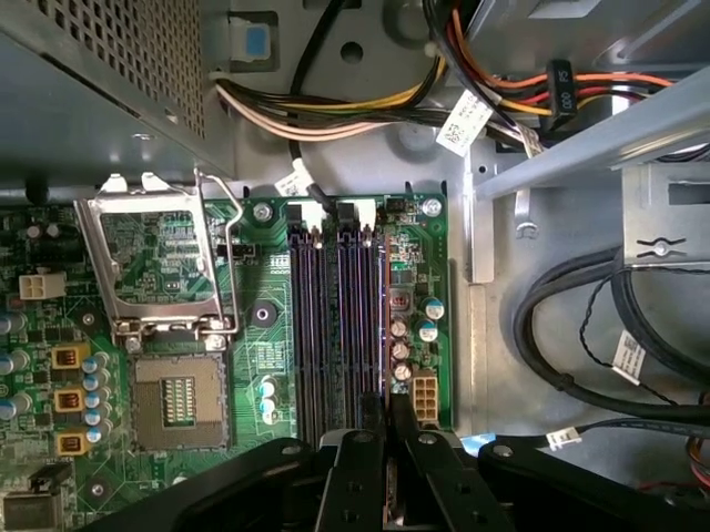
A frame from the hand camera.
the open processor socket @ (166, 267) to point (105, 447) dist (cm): 8.3
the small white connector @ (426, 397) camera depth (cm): 18.1
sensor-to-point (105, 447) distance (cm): 18.9
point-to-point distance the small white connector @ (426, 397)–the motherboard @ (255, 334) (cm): 7.7
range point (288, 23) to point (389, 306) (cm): 13.3
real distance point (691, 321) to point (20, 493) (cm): 31.3
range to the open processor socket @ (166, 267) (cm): 18.7
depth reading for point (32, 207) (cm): 18.4
